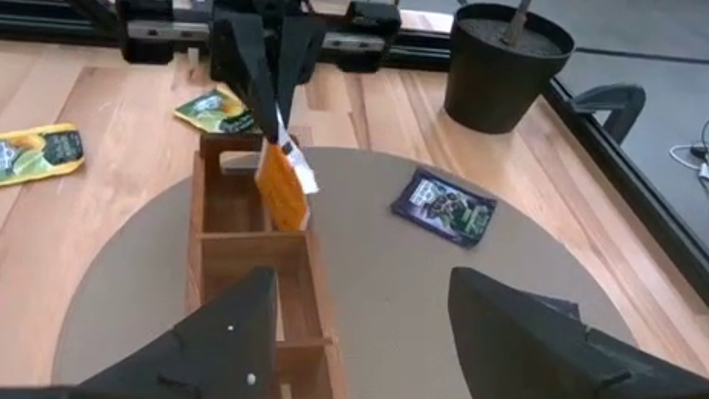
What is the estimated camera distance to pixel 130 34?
0.974 ft

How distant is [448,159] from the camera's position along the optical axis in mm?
483

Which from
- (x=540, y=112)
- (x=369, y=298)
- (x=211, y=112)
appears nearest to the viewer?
(x=369, y=298)

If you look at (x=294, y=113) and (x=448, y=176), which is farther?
(x=294, y=113)

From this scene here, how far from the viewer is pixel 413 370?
309 millimetres

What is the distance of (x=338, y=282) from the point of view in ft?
1.146

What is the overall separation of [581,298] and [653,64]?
3.167 meters

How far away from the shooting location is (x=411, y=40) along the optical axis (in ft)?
2.064

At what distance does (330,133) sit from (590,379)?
430 millimetres

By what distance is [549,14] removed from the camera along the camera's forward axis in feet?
10.902

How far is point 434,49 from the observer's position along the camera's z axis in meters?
0.625

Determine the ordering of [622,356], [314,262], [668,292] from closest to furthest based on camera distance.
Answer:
[622,356], [314,262], [668,292]

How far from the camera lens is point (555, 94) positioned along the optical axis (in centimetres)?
58.8

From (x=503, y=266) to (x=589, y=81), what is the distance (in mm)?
2641

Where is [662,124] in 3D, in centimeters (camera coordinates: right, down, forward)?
(147.3, -36.0, 245.7)

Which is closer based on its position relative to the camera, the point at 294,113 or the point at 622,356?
the point at 622,356

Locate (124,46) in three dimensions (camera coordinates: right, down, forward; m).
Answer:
(-0.145, -0.097, 0.303)

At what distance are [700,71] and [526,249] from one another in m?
3.315

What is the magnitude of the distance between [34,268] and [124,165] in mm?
115

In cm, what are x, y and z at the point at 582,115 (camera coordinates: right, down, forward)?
(24.7, -9.1, 55.3)

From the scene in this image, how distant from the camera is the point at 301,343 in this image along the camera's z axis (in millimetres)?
250

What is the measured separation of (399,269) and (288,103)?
0.491ft

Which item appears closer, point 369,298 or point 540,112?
point 369,298
